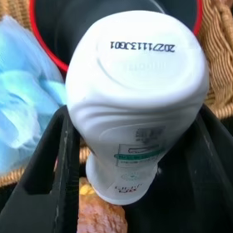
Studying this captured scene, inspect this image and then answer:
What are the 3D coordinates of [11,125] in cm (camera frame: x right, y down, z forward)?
(-7.3, 0.6, 18.4)

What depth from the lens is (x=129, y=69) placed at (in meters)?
0.082

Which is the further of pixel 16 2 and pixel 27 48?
pixel 16 2

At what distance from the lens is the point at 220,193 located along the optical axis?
0.079 meters

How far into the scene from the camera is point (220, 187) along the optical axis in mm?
79

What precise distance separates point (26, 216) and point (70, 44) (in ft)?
0.768

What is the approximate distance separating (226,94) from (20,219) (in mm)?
229

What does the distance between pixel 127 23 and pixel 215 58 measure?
20.5cm

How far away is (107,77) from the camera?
80 millimetres

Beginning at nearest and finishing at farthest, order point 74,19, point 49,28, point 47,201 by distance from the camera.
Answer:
point 47,201, point 49,28, point 74,19

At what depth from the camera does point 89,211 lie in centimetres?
22.1

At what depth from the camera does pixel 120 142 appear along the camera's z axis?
92mm

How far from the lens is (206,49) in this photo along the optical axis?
278mm

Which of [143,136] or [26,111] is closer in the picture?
[143,136]

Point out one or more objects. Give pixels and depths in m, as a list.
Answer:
- white bottle [136, 86]: 0.079 m

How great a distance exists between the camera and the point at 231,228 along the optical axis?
0.072 metres

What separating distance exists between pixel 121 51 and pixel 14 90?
0.132m

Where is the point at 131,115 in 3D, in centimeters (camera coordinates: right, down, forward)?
(0.4, 0.0, 8.1)
